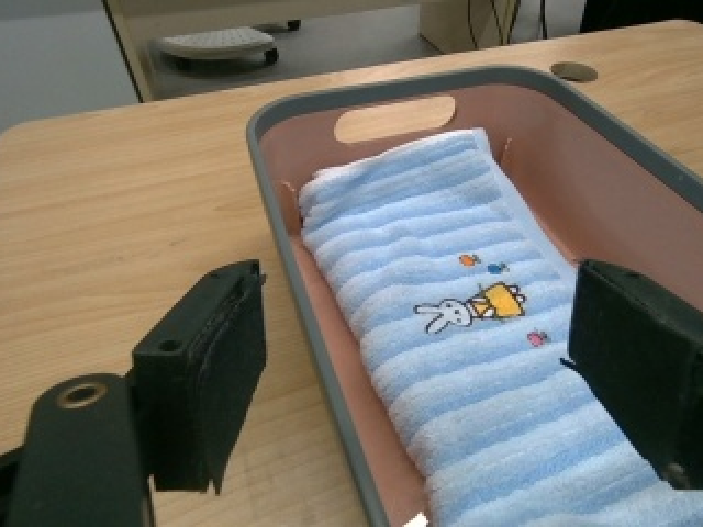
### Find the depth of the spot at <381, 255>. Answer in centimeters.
27.1cm

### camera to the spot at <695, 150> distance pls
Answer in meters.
0.389m

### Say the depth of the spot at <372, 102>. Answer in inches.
11.4in

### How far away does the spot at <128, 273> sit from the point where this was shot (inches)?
11.8in

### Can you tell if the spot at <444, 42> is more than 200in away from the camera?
no

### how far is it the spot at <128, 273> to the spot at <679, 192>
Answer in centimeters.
31.0cm

